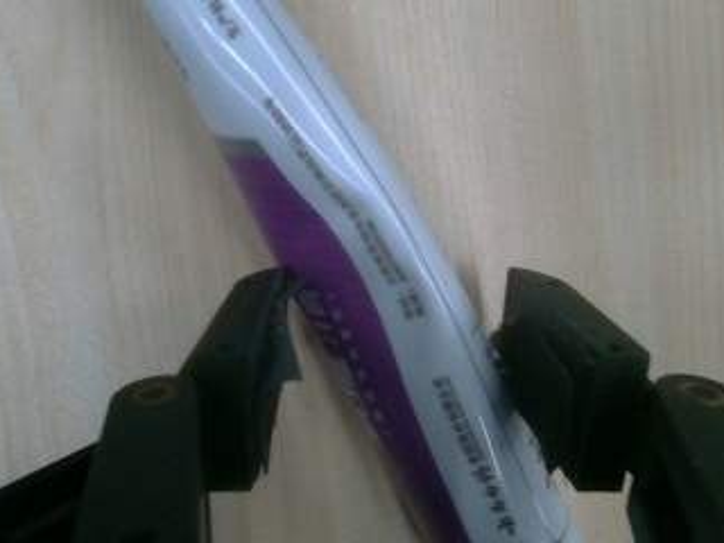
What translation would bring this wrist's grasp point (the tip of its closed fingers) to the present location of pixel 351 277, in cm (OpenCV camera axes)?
(-0.8, -0.8, -2.9)

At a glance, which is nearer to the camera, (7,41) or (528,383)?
(528,383)

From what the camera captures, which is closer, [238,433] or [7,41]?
[238,433]

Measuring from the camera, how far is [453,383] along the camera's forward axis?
0.260ft

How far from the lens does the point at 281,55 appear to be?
0.088 meters

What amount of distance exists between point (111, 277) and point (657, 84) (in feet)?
0.463

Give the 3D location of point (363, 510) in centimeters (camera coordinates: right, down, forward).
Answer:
(0.0, 6.0, 12.3)

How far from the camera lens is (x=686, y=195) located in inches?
5.01

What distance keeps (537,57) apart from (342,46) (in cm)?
4.8

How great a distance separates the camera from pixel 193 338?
0.115 meters

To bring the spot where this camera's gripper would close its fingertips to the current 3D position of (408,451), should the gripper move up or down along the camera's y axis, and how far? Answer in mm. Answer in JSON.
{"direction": "down", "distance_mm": 22}

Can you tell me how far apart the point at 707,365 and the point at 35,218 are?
0.558 feet

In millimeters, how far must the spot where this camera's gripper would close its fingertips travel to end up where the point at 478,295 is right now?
25

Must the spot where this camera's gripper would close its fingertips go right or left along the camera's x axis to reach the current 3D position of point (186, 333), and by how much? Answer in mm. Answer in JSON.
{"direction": "left", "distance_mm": 47}

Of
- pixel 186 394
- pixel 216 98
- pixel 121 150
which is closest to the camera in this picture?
pixel 186 394

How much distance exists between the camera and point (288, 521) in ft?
0.397

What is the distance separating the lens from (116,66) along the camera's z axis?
109 mm

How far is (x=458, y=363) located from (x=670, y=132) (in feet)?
0.304

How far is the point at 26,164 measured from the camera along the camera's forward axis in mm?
108

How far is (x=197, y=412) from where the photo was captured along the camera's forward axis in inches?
2.43

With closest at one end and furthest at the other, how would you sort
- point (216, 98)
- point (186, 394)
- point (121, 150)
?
point (186, 394) < point (216, 98) < point (121, 150)

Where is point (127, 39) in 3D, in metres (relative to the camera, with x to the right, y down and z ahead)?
(-0.053, -0.053, 0.109)

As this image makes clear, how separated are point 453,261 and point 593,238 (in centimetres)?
3.7

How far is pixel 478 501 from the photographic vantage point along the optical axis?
0.081 m

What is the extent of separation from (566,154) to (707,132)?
0.038 meters

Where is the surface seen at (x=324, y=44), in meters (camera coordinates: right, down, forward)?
(-0.009, -0.053, 0.115)
